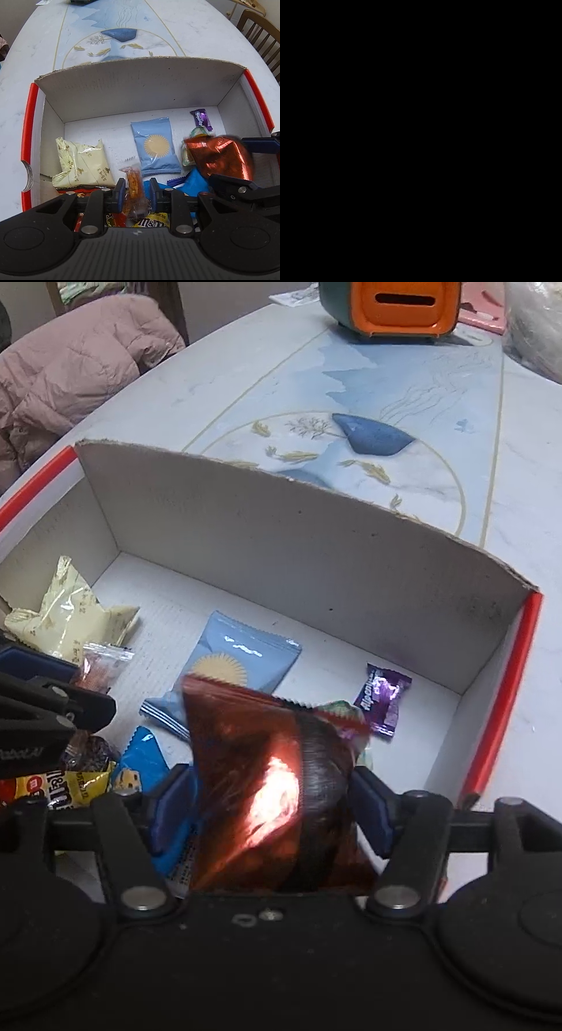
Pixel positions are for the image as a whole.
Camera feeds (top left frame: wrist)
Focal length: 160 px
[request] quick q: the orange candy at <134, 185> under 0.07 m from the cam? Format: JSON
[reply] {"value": false}
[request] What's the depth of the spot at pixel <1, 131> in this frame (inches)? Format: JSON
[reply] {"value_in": 9}
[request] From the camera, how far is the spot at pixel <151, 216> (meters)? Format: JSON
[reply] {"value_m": 0.16}
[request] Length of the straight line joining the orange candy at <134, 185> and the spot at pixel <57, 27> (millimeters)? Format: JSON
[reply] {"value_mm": 499}
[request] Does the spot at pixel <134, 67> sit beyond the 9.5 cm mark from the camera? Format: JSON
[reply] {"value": true}
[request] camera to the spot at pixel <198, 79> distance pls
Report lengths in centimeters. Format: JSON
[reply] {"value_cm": 20}
